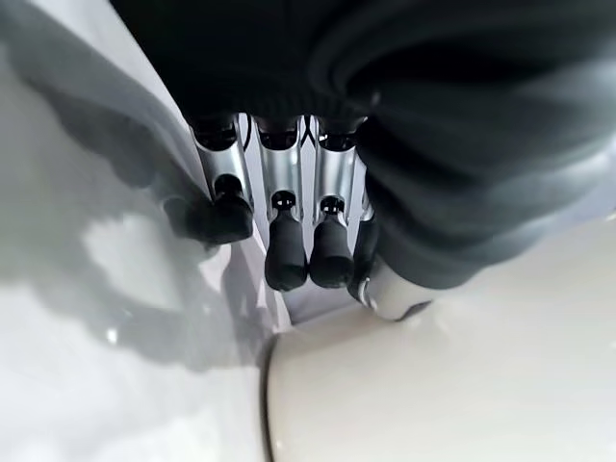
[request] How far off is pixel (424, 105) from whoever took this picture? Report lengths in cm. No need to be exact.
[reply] It's roughly 5 centimeters from the lens.
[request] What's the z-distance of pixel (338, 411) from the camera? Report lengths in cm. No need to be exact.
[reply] Roughly 15 centimeters from the viewpoint.
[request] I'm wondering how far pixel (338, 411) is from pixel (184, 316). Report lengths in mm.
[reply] About 97 millimeters.
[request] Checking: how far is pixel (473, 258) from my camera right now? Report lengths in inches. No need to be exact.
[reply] The camera is 3 inches from pixel (473, 258).
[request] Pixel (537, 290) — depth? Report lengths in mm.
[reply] I'd say 152 millimeters.
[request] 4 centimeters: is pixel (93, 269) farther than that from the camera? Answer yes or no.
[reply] yes
